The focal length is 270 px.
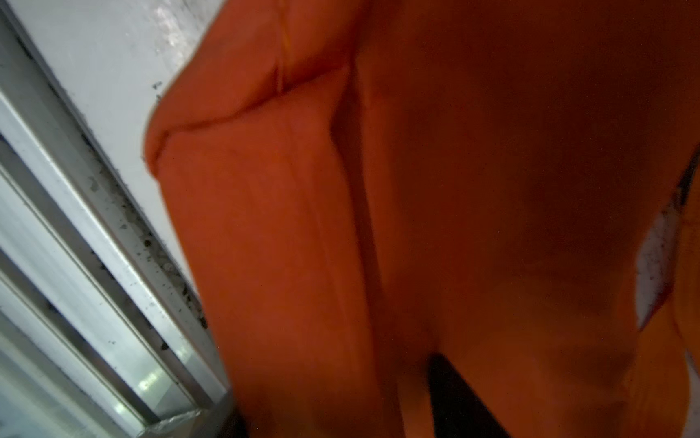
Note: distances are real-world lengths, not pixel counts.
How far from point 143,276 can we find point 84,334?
0.126 ft

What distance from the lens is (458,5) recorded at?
2.87 inches

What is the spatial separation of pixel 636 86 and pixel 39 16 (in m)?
0.189

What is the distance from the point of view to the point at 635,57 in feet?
0.295

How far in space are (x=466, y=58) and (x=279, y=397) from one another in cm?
10.3

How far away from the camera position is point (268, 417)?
6.9cm

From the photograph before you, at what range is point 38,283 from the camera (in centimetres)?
10.8

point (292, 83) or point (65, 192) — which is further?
point (65, 192)

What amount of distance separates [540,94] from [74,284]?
18.2 centimetres

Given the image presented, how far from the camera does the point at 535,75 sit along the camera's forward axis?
0.281ft

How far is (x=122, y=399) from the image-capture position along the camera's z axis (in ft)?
0.431

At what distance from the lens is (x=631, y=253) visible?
0.113 metres

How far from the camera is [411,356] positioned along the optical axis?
9.1 centimetres

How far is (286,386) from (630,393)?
0.594 ft

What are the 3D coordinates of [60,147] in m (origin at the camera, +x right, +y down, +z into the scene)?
(-0.096, -0.022, 0.092)

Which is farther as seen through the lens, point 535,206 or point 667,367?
point 667,367

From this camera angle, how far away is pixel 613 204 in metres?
0.107

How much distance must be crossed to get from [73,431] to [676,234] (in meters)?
0.298

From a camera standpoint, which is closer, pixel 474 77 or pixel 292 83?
pixel 292 83

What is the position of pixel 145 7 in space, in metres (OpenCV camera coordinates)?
(-0.059, -0.057, 0.079)

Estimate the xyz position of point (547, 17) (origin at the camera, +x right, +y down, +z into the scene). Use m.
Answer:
(0.059, -0.056, 0.080)

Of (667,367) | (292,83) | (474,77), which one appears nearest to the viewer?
(292,83)

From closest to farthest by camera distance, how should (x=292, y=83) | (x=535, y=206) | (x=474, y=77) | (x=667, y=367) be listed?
1. (x=292, y=83)
2. (x=474, y=77)
3. (x=535, y=206)
4. (x=667, y=367)
